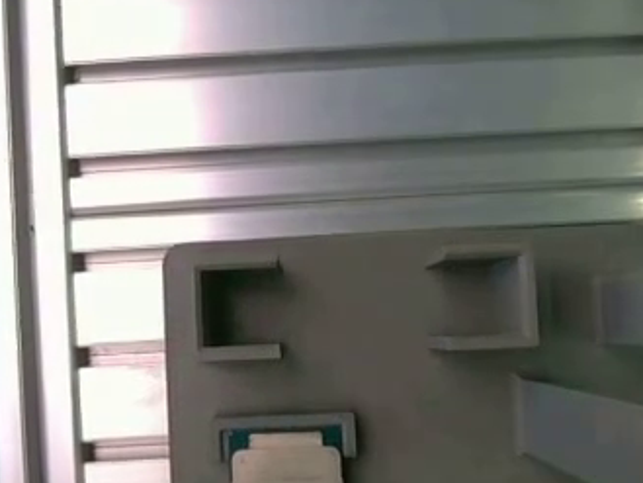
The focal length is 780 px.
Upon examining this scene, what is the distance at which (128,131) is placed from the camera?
0.33m

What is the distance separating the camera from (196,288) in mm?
278

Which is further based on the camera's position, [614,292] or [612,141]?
[612,141]

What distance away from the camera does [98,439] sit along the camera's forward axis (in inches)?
12.48

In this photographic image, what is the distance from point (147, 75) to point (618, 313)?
8.48 inches

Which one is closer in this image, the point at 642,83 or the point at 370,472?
the point at 370,472

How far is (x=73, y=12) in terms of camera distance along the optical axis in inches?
13.11

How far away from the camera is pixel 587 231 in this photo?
329 millimetres

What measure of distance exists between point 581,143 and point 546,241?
0.151 ft

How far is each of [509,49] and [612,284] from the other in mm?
109

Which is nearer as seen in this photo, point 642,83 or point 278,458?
point 278,458

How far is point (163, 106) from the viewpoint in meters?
0.33

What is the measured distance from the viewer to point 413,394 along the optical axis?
31.8cm

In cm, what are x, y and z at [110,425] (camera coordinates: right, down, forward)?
(-8.8, 7.7, 31.7)

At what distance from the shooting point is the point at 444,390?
12.53 inches

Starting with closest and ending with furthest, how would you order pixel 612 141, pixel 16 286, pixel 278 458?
pixel 278 458 → pixel 16 286 → pixel 612 141

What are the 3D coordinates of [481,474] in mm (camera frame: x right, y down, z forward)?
(66, 96, 316)

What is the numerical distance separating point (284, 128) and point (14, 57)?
0.12 meters

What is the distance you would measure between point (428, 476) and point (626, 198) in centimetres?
14.4

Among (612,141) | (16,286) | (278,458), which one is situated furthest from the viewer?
(612,141)

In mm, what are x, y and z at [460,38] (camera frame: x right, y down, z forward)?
(59, -86, 340)

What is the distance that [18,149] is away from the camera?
12.85 inches

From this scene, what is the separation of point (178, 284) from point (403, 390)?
102mm
